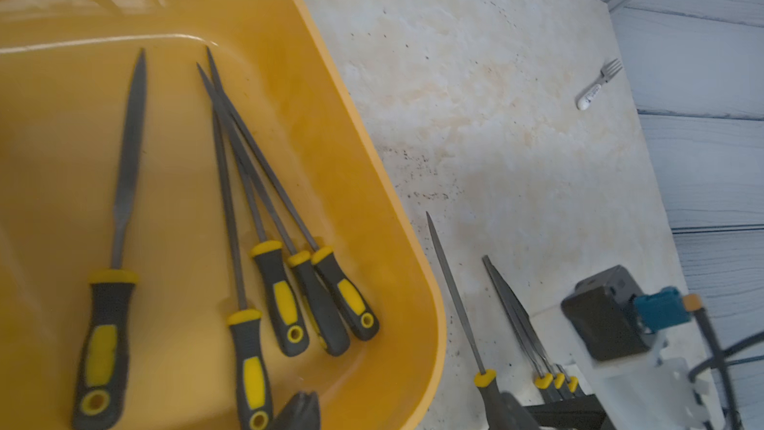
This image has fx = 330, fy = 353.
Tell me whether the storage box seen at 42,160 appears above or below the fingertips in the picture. Above.
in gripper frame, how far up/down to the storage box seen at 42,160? 1.6 inches up.
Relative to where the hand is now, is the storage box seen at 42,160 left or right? left
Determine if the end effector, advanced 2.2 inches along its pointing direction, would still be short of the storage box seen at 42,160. Yes.
